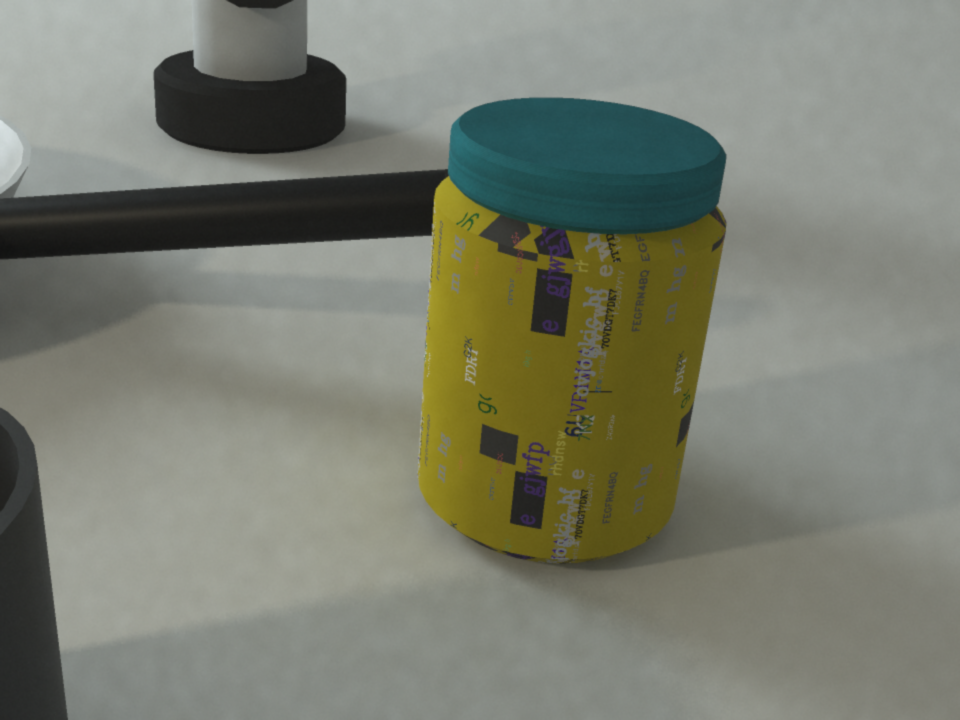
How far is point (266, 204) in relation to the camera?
386mm

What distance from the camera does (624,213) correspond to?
0.887 feet

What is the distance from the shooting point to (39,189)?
0.549 meters

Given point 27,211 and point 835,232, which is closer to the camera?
point 27,211

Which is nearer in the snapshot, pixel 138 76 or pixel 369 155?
pixel 369 155

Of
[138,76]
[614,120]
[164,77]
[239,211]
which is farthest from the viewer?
[138,76]

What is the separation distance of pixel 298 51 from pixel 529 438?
0.403 metres

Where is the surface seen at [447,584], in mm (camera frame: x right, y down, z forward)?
(-9, 60, 309)

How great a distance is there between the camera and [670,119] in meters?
0.315

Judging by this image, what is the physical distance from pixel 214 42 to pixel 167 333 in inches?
9.84

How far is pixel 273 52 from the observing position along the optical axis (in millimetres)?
619

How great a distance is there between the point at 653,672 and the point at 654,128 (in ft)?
0.462

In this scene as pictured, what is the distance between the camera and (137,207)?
0.395m

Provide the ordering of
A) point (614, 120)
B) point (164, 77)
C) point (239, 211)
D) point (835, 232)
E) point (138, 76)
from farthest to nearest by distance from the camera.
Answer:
point (138, 76) > point (164, 77) > point (835, 232) > point (239, 211) > point (614, 120)

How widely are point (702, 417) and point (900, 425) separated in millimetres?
72

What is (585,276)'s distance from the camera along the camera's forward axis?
0.899ft

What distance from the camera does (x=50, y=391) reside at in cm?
38.3

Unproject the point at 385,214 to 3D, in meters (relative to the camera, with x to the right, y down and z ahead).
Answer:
(-0.031, -0.048, 0.380)

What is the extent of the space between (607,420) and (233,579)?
107 mm

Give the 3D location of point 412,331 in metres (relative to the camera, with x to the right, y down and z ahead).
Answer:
(-0.026, -0.011, 0.444)

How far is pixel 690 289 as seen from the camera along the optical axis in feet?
0.942

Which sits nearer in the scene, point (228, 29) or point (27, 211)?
point (27, 211)

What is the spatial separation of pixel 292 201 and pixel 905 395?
0.772 feet
